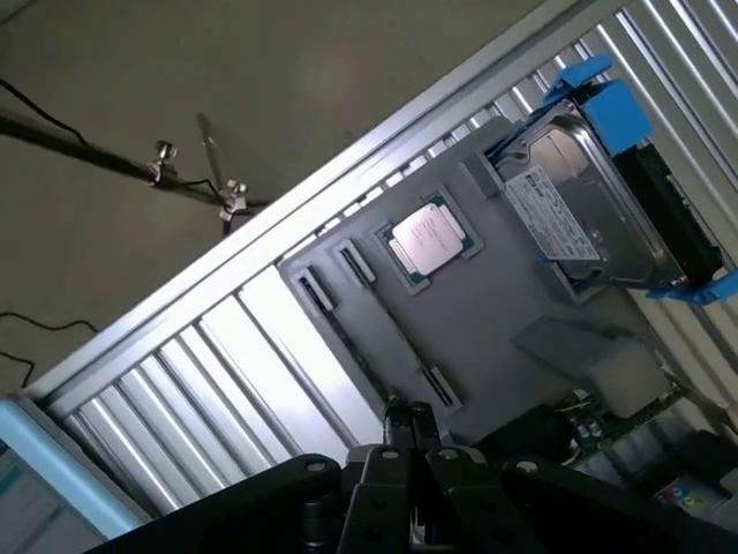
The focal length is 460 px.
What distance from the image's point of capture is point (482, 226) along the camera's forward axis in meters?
0.337

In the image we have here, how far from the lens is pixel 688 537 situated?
7.6 cm

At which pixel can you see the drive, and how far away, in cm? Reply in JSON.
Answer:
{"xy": [573, 221], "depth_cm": 24.4}

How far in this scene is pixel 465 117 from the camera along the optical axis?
342 mm

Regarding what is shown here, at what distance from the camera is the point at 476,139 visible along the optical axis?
0.335 metres

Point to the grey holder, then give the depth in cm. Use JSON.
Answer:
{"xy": [507, 313], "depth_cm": 33.9}

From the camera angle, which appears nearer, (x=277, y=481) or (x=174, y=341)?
(x=277, y=481)

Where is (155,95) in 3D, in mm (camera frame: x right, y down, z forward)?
(-563, -493, 1188)

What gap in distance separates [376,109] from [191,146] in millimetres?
494

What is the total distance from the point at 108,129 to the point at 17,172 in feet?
0.926

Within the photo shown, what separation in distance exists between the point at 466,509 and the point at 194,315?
0.306 meters

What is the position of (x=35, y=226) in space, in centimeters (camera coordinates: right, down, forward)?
(-90.3, -15.0, 121.7)

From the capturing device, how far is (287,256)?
345mm

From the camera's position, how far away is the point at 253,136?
1187 mm

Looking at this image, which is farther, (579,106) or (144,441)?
(144,441)

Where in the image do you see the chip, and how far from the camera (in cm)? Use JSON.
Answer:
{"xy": [432, 241], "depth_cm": 32.5}

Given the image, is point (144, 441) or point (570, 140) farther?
point (144, 441)

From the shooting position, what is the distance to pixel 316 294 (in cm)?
32.0

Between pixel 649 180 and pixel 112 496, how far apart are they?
0.380m

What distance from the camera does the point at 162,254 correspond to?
1211 millimetres
